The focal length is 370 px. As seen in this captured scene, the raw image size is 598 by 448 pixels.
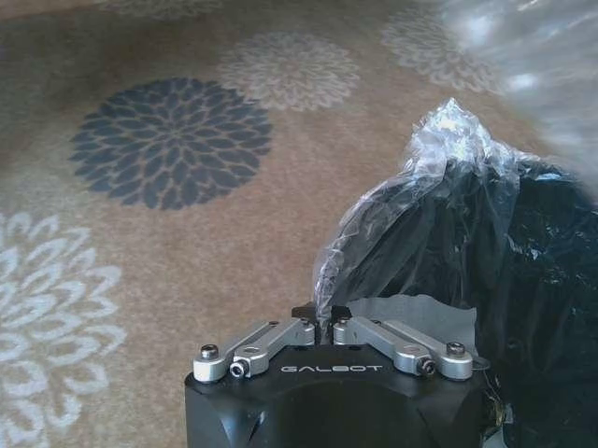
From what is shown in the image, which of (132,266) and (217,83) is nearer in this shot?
(132,266)

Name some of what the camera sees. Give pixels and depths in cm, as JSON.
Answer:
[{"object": "bag", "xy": [420, 196], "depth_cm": 20.9}]

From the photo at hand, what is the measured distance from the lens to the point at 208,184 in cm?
65.1

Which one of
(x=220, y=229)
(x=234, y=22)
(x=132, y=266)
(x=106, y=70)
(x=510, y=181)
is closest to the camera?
(x=510, y=181)

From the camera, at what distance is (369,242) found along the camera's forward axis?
0.202 meters

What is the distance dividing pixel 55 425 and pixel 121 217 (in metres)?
0.303

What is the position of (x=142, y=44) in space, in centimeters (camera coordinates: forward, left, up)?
(89.1, 38.6, 45.3)

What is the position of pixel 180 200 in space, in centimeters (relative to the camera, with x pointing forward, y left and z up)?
(62.7, 20.4, 5.0)

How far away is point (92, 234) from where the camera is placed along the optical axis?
1.887ft

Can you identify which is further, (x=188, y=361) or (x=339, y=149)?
(x=339, y=149)

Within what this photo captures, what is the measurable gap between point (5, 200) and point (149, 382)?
0.405 m

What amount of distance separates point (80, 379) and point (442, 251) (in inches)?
18.18

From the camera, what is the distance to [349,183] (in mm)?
678

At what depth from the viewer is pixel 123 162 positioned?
66.6 centimetres

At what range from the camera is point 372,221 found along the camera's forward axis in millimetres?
202

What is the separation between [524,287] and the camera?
0.231 meters

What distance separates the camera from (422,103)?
83.7 centimetres

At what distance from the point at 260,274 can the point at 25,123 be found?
0.563 metres
